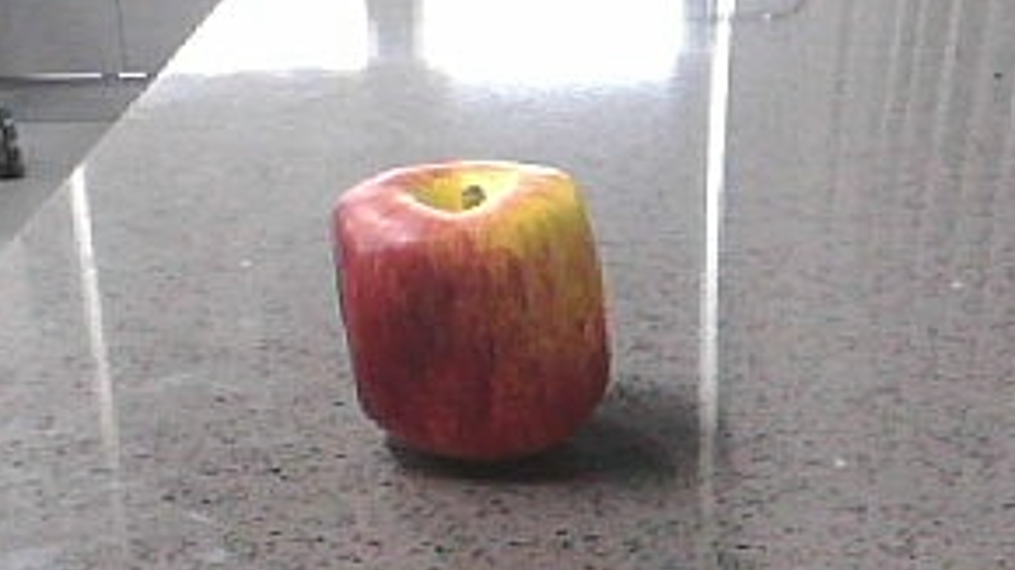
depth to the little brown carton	Not in this picture
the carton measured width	Not found
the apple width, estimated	6.1 cm
